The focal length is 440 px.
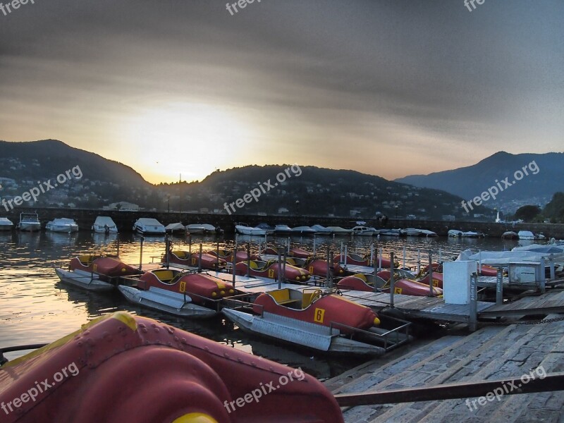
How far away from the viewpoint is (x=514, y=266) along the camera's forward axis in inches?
860

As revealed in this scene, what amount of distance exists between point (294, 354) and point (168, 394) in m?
13.4

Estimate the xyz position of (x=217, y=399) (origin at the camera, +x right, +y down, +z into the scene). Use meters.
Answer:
(-0.50, 1.47, 3.43)

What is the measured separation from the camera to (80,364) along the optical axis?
3.31m

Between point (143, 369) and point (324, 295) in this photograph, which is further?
point (324, 295)

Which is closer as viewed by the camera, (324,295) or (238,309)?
(324,295)

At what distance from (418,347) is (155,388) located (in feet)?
45.2

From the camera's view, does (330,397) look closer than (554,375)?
No

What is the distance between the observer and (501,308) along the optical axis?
16.2 meters

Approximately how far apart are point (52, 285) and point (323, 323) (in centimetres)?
1973

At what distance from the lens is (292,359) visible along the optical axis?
15.5 meters

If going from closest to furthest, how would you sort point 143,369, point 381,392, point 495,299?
1. point 143,369
2. point 381,392
3. point 495,299

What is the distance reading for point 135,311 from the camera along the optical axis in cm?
2208

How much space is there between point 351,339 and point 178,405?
13.0m

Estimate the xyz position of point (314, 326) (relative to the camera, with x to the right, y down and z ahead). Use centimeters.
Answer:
(118, 425, 1623)

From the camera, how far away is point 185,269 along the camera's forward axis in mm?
30547

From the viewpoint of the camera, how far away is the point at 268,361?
439 centimetres

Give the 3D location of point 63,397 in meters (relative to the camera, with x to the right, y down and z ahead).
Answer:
(-1.60, 1.36, 3.22)

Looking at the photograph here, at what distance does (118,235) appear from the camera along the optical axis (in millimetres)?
74000

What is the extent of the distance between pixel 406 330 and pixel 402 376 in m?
6.20

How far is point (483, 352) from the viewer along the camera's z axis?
1119 cm

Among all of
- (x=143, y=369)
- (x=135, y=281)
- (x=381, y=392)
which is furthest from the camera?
(x=135, y=281)

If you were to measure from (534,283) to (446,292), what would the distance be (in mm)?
6041
